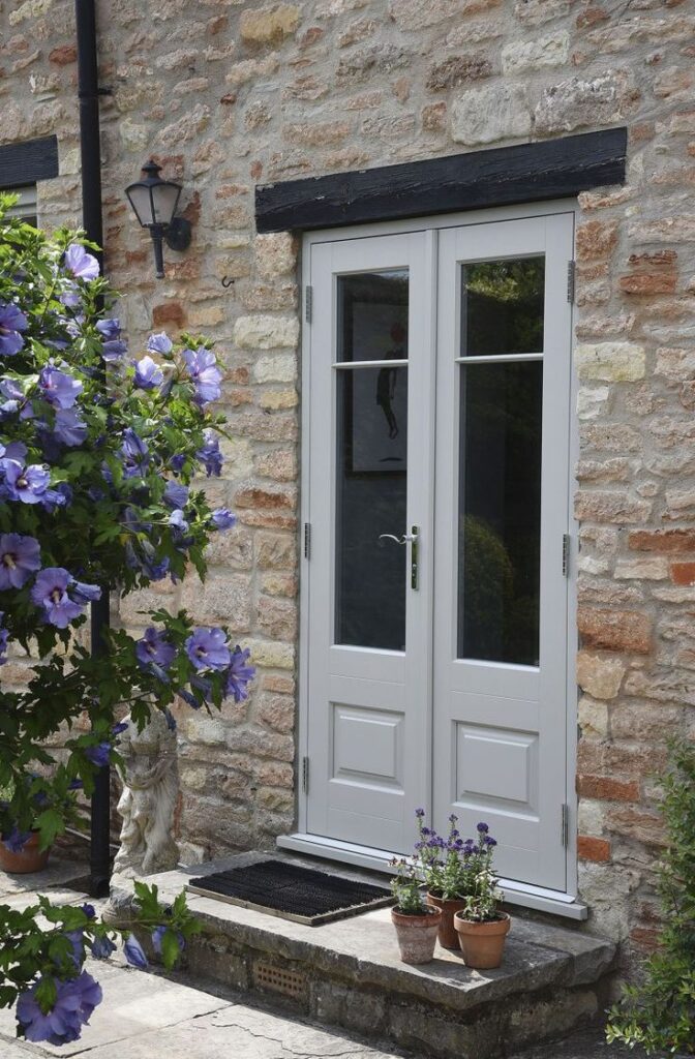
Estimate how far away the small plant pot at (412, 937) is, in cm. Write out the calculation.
Edges: (415, 914), (415, 965)
Physical span ≈ 15.6 cm
Apparent span = 965 − 914 = 51 px
Focal length ≈ 1370 px
Distance = focal length × physical span ÷ apparent span = 1370 × 15.6 ÷ 51 = 419.1 cm
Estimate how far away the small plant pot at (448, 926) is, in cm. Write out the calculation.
Edges: (446, 899), (446, 949)
Physical span ≈ 16.1 cm
Apparent span = 949 − 899 = 50 px
Distance = focal length × physical span ÷ apparent span = 1370 × 16.1 ÷ 50 = 441.1 cm
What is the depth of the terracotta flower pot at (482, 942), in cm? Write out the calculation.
Edges: (482, 921), (482, 971)
Physical span ≈ 15.2 cm
Apparent span = 971 − 921 = 50 px
Distance = focal length × physical span ÷ apparent span = 1370 × 15.2 ÷ 50 = 416.5 cm
